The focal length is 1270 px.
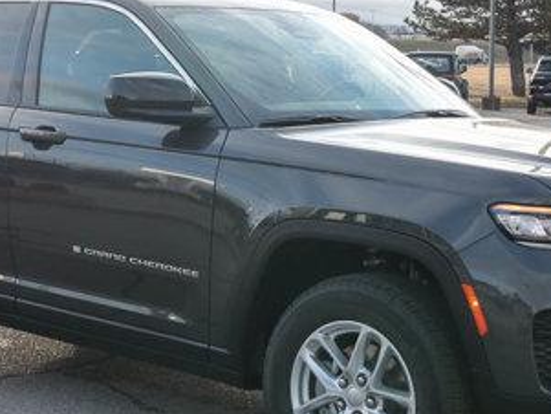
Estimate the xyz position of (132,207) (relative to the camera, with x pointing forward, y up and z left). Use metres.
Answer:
(4.76, 0.00, 0.53)

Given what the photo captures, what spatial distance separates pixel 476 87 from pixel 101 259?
57373 millimetres

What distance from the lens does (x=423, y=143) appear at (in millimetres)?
4360

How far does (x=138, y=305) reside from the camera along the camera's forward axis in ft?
15.8

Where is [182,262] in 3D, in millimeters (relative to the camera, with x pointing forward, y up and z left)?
(4636, -203, 340)

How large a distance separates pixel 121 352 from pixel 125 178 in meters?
0.71

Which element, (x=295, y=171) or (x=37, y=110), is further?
(x=37, y=110)

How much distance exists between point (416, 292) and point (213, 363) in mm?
898

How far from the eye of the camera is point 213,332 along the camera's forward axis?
15.1 ft

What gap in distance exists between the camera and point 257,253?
4383 millimetres

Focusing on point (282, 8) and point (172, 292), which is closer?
point (172, 292)

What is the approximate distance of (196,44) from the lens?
486cm

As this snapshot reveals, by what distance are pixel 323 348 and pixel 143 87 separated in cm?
111

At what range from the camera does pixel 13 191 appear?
5.22 m

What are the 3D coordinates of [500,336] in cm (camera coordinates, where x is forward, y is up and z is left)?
(386, -39, -68)

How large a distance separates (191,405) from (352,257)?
4.66 feet

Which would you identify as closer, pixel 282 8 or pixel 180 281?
pixel 180 281

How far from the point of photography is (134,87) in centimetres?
449

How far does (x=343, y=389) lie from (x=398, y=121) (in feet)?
3.87

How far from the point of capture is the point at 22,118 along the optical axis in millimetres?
5239

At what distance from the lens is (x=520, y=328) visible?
382cm
